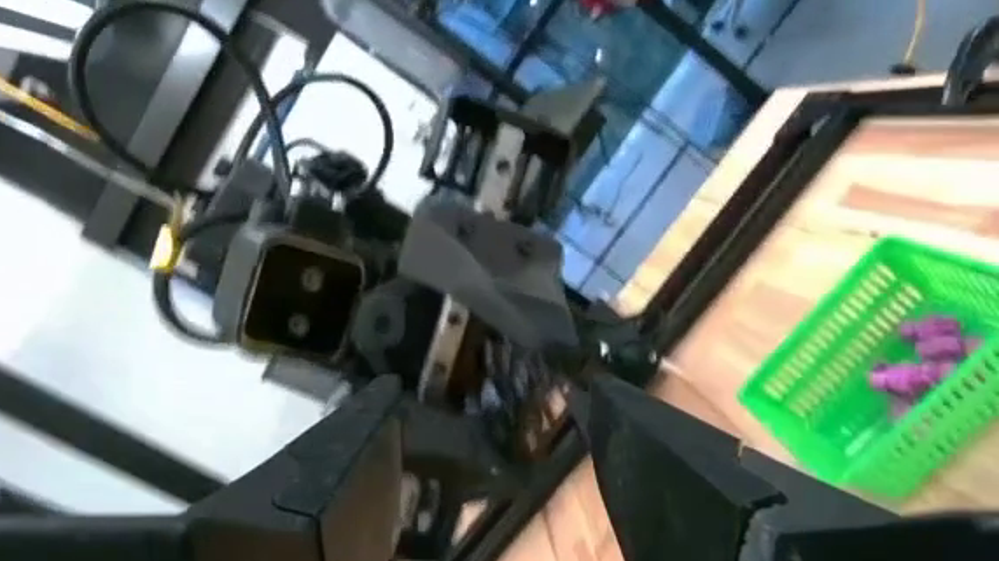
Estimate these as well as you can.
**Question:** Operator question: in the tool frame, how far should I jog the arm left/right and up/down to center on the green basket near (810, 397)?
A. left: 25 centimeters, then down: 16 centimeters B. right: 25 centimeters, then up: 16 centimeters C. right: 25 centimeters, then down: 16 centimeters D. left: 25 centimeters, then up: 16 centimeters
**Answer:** C

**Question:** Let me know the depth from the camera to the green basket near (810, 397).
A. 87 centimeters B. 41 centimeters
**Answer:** B

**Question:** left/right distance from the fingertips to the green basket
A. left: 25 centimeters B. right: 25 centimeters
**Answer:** B

